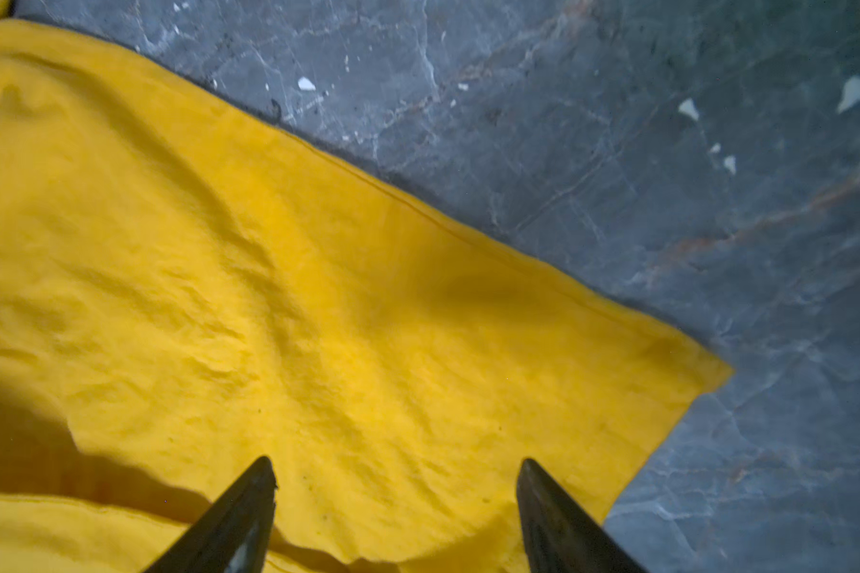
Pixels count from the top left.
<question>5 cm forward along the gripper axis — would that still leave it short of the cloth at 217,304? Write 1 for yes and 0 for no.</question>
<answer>1</answer>
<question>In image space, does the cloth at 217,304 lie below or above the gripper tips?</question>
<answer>above</answer>
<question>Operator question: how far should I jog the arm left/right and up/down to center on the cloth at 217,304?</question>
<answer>10.2 cm left, then 0.3 cm up</answer>
